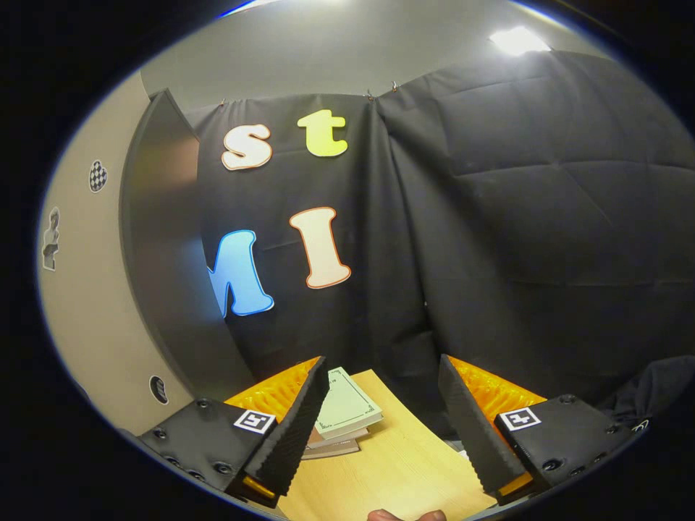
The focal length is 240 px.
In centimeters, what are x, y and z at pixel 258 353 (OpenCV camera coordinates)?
(-33.1, 37.1, 73.3)

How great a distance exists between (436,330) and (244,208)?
808mm

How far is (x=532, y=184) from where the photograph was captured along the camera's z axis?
0.417 meters

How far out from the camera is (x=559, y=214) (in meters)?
0.374

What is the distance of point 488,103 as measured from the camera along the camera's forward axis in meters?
0.449

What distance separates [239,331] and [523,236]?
917 millimetres

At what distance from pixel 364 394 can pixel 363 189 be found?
2.557 ft

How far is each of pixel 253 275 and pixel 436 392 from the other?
2.876 feet

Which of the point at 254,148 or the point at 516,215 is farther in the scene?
the point at 254,148

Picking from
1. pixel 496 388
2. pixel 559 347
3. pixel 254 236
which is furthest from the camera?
pixel 254 236

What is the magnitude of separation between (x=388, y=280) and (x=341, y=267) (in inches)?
7.17

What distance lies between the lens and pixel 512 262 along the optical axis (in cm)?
49.1

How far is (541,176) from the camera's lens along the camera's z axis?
0.392 m

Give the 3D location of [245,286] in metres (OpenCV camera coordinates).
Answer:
(-0.333, 0.090, 0.696)

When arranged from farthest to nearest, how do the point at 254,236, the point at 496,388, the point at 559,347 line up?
the point at 254,236
the point at 559,347
the point at 496,388

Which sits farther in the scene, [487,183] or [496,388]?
[487,183]

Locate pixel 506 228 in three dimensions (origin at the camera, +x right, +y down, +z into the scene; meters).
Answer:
(0.406, -0.099, 0.493)

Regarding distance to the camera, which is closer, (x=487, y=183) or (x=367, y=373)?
(x=487, y=183)

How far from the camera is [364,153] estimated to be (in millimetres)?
851

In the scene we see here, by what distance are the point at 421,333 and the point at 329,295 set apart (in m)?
0.386

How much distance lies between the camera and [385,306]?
33.80 inches

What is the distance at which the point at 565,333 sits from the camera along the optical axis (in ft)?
1.224

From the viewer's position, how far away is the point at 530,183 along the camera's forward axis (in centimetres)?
42.1
